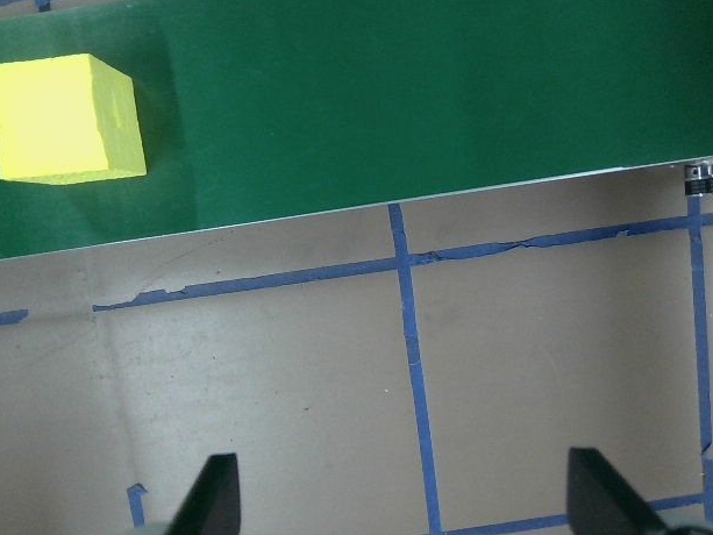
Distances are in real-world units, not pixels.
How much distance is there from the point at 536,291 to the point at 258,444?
265 mm

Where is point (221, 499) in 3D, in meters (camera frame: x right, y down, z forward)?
(-0.032, 0.055, 0.128)

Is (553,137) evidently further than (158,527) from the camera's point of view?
No

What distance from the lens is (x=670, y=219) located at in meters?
0.434

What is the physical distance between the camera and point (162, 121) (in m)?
0.355

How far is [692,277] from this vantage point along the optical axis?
0.441 metres

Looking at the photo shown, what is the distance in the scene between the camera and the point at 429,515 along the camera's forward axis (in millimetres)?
464

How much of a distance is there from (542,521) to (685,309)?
0.218m

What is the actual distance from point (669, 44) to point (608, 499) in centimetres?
33.8

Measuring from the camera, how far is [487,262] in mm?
437

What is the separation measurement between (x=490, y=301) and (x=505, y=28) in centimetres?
20.6

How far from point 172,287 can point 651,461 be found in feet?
1.415

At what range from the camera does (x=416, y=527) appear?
465 mm

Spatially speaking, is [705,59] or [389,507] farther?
[389,507]

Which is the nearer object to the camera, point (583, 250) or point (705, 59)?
point (705, 59)

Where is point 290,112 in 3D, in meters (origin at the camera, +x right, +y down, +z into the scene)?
(-0.043, -0.102, 0.353)

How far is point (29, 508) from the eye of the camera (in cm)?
45.8

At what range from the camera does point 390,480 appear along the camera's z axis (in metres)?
0.459

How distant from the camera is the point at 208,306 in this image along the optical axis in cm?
43.8

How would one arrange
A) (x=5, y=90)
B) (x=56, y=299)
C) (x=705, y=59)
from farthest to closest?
(x=56, y=299) > (x=705, y=59) > (x=5, y=90)

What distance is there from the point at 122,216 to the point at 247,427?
20.2 cm

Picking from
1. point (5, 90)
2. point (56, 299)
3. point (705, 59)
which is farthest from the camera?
point (56, 299)

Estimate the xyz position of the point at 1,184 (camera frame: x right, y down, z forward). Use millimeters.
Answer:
(-236, -55, 359)
